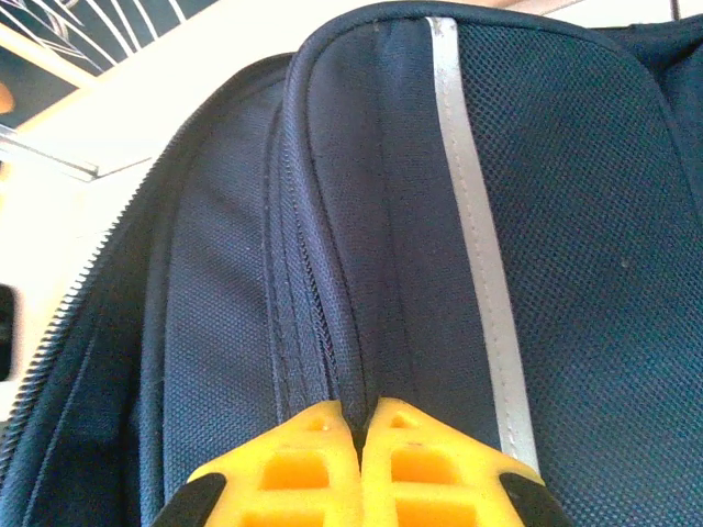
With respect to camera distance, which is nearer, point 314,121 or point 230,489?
point 230,489

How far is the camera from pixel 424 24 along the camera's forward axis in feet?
0.429

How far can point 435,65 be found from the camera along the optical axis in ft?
0.424

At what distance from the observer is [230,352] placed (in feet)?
0.384

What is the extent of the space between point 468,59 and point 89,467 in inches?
6.29

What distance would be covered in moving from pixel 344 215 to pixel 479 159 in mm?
51

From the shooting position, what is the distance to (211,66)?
477 millimetres

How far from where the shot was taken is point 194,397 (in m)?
0.116

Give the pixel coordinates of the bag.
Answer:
(527, 165)

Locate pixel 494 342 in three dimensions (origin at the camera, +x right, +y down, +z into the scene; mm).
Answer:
(40, 20, 119)

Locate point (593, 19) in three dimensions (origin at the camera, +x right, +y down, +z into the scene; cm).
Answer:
(17.7, -18.2, 31.3)

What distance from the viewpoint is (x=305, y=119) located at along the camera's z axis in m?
0.103

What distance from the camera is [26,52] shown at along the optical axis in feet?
1.613

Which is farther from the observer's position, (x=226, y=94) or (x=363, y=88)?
(x=226, y=94)

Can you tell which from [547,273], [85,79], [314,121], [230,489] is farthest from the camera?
[85,79]

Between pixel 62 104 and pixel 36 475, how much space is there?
624 millimetres

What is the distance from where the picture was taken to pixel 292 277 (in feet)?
0.364

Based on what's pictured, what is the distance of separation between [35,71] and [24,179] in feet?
0.807
